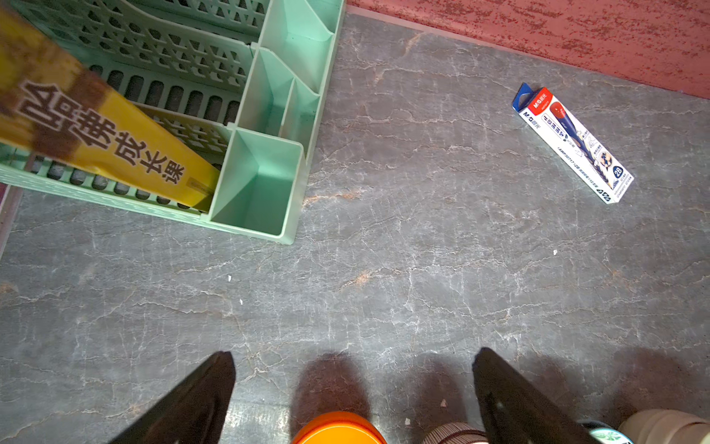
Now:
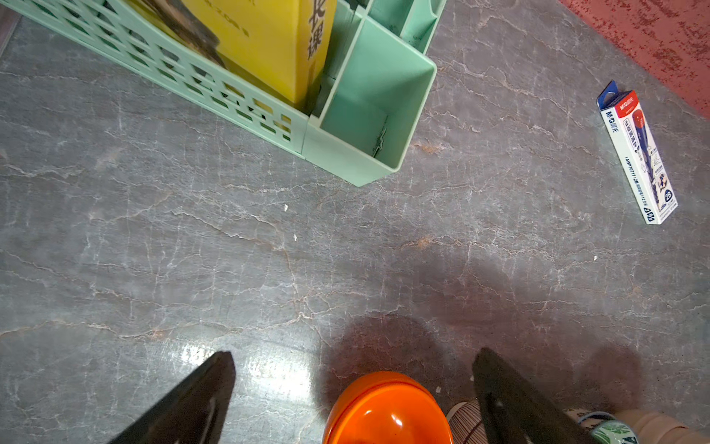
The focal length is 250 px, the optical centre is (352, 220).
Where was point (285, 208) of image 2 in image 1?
[229, 278]
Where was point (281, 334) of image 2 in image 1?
[241, 391]
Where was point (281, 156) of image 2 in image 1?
[219, 236]
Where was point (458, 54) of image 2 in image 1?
[361, 109]
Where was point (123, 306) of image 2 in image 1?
[107, 390]
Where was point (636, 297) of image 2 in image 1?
[620, 282]
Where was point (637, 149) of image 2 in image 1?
[565, 137]
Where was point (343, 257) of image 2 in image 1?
[287, 309]
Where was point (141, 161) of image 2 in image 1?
[111, 269]
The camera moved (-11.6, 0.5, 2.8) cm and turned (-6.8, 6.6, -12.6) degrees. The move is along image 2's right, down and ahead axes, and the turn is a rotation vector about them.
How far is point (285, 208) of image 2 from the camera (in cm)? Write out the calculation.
Same point in image 1: (229, 278)
Lens distortion: small
Corrected for the turn = (229, 278) rotated by (6.8, -6.6, 12.6) degrees = (186, 218)
Parallax in x = 186 - 285 = -99 px
Pixels from centre = 186 - 352 = -166 px
Depth = (focal length * move right - pixels from centre * move ahead) / parallax = (250 * (-11.6) - (-166) * 2.8) / (-99) = (-2900 - (-464.8)) / (-99) = -2435.2 / (-99) = 24.6 cm
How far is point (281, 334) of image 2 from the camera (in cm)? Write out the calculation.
Same point in image 1: (241, 391)
Lens distortion: small, but non-square pixels can throw off triangulation
Depth by eye: about 24.4 cm
